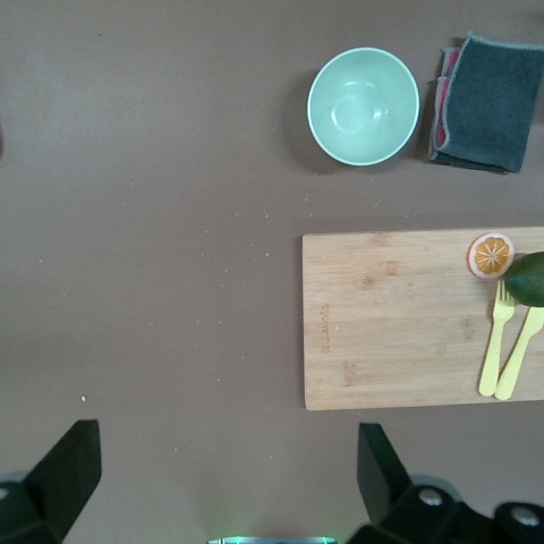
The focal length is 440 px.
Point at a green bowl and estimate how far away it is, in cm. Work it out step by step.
Pixel: (364, 93)
Edges: (363, 48), (363, 164)
Size in the image = 164 - 48 = 116 px
True size: about 12.1 cm
Depth = focal length * true size / size in the image = 440 * 12.1 / 116 = 45.9 cm
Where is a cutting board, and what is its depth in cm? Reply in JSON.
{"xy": [397, 312], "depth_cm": 56.3}
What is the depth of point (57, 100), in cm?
51.7
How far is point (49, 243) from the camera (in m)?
0.56
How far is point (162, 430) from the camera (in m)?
0.61
